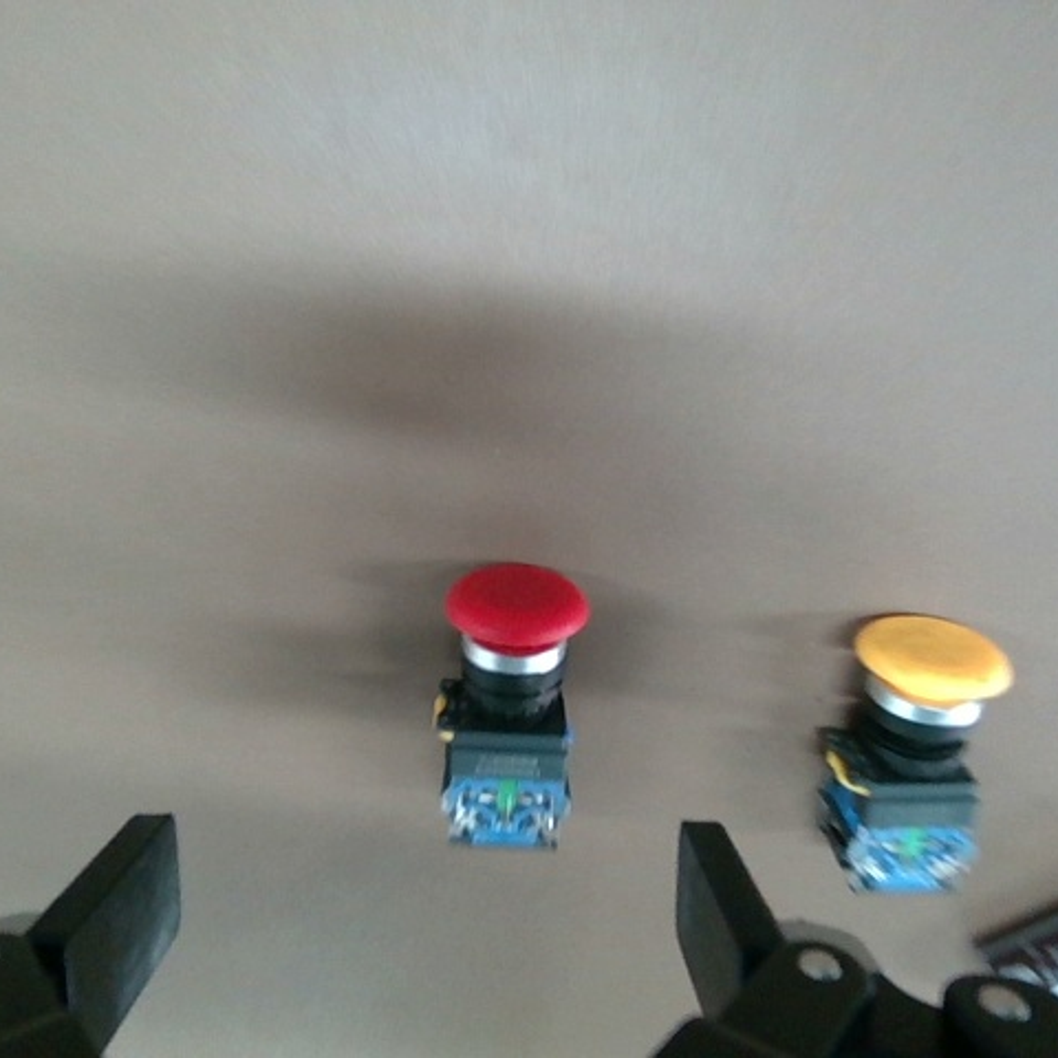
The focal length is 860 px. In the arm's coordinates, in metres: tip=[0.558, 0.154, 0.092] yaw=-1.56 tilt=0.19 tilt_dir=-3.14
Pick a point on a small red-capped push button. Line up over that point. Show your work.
Small red-capped push button: at (510, 702)
Going straight down, the gripper lands at: (453, 632)
Gap right in the image: about 0.016 m
Gap up in the image: about -0.008 m
Image right, in the arm's axes = (cos(yaw), sin(yaw)) = (cos(-1.56), sin(-1.56)) = (0.011, -1.000)
Image up, in the arm's axes = (-sin(yaw), cos(yaw)) = (1.000, 0.011)
Move = gap right * image right + gap up * image up = 0.016 * (0.011, -1.000) + (-0.008) * (1.000, 0.011) = (-0.008, -0.016) m
Goal = tip + move = (0.558, 0.154) + (-0.008, -0.016) = (0.550, 0.138) m
Length of the move = sqrt((-0.008)^2 + (-0.016)^2) = 0.018 m
Lined up before the move (within 0.02 m)? 0.018 < 0.02, so yes
